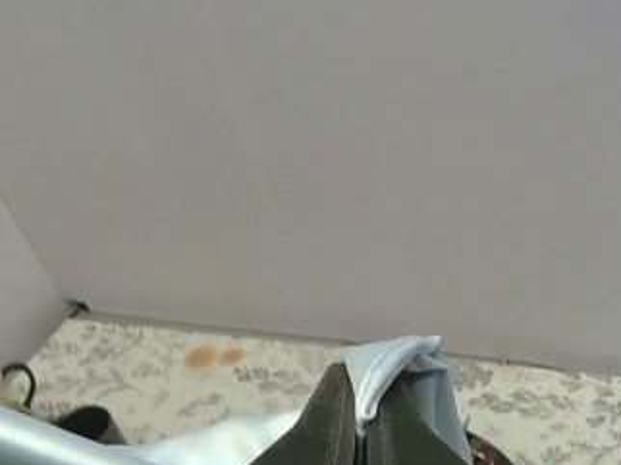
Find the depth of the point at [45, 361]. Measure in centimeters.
97.7 cm.
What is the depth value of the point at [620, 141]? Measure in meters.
0.603 m.
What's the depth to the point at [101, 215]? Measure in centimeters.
93.5 cm.
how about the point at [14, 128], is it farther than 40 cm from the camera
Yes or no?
Yes.
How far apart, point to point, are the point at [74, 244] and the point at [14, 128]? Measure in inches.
6.6 in.
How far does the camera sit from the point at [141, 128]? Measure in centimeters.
81.9 cm.
